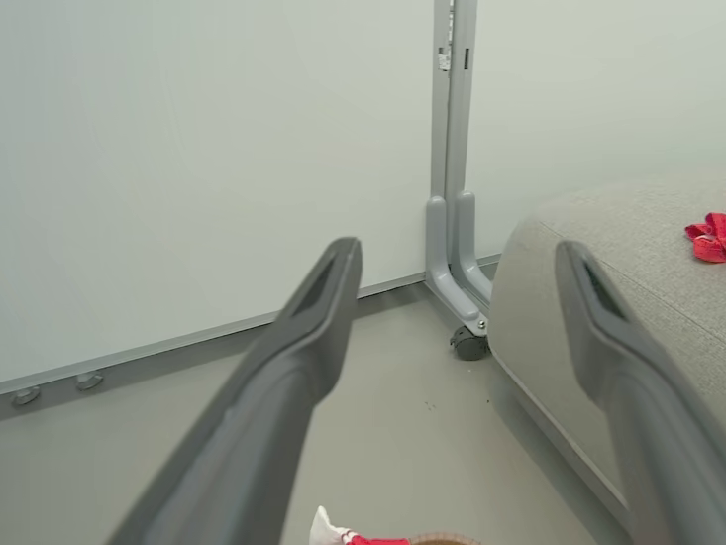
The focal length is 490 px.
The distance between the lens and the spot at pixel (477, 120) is 32.7 inches.
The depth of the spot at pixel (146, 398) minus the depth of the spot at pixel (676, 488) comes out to 30.3 inches.
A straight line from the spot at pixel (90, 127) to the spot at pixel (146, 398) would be 16.6 inches long.
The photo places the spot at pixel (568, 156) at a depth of 37.1 inches.
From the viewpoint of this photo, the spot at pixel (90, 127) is 25.0 inches away.
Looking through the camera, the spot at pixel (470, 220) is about 35.9 inches away.
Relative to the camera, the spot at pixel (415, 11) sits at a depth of 27.6 inches.
